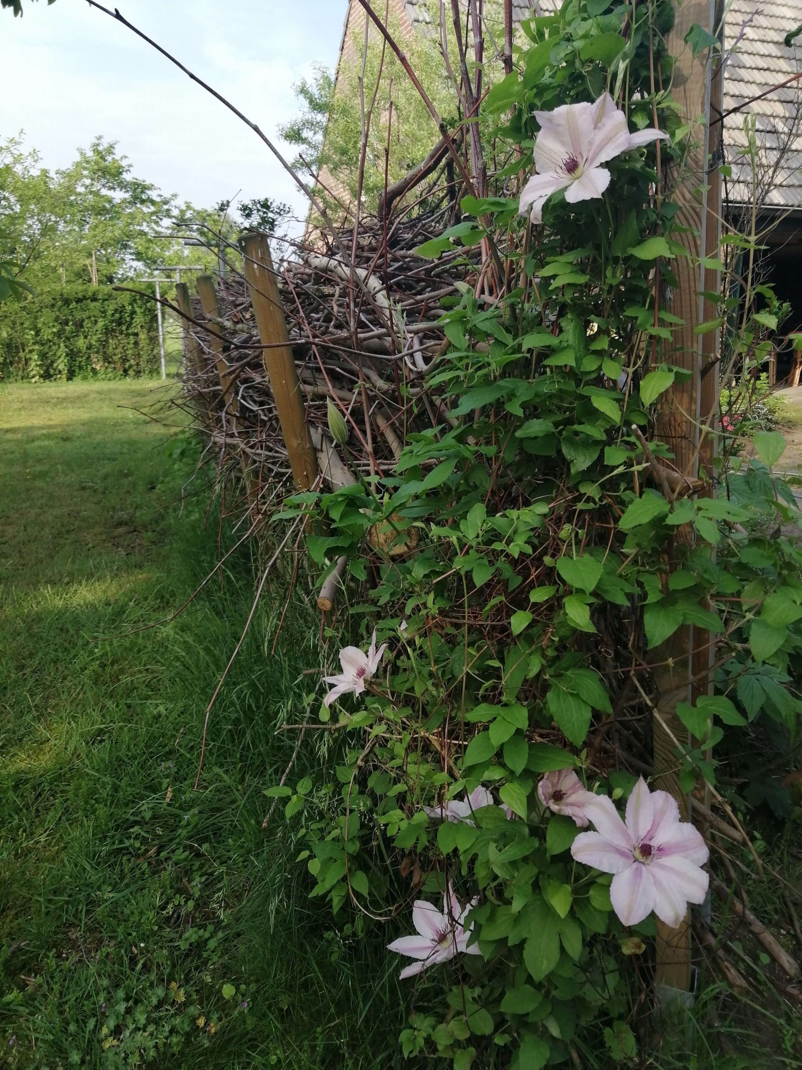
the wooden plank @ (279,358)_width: 0.07 m
